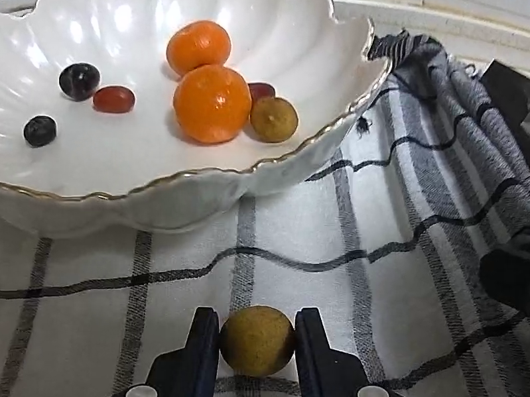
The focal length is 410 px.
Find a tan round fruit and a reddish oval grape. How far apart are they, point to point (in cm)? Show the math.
Tan round fruit: pixel (255, 335), depth ≈ 11.4 cm
Reddish oval grape: pixel (115, 99), depth ≈ 24.7 cm
Difference across the image ≈ 14.3 cm
Depth difference = 24.7 - 11.4 = 13.3 cm
Straight-line distance = √(difference across the image² + depth difference²) = √(14.3² + 13.3²) = 19.5 cm
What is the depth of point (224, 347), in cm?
11.9
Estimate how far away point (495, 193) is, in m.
0.185
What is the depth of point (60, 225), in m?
0.145
